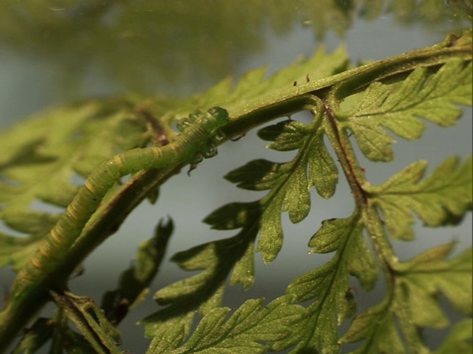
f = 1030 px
Operator: What is the depth value of the caterpillar body segment @ (109,176) (cm)?
Robot: 8.1
